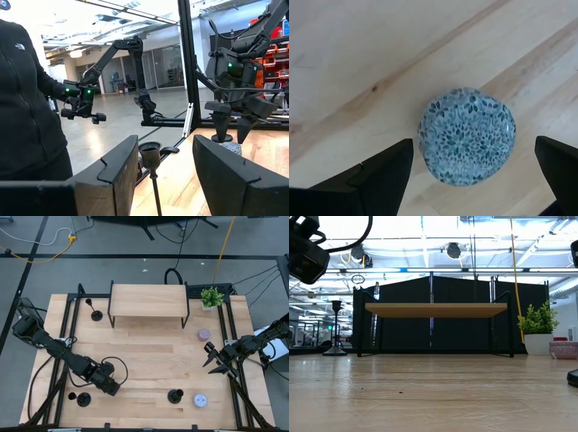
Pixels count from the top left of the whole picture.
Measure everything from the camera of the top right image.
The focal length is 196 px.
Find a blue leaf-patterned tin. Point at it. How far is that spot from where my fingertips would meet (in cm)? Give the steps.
Where the fingertips would meet: at (473, 144), depth ≈ 11.0 cm
Blue leaf-patterned tin: at (467, 135), depth ≈ 11.7 cm
Forward = object depth − fingertip depth = 11.7 − 11.0 = 0.7 cm
Right of the fingertips ≈ -0.3 cm
Down from the fingertips ≈ -0.4 cm
Distance = √(forward² + right² + down²) = √(0.7² + (-0.3)² + (-0.4)²) = 0.9 cm
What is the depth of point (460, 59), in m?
0.137
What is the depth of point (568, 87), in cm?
18.3
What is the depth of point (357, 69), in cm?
11.6
